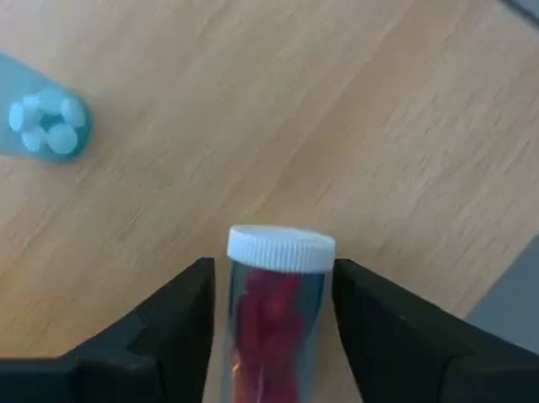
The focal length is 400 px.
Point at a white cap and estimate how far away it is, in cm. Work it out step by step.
Location: (278, 249)
Edges: (228, 242), (334, 255)
Size in pixels = sqrt((334 - 228)**2 + (255 - 242)**2) = 107 px
True size ~ 2.5 cm
Distance = focal length * true size / size in pixels = 400 * 2.5 / 107 = 9.3 cm
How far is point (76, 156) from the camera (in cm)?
11.9
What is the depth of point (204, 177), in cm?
11.7
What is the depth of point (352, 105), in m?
0.113
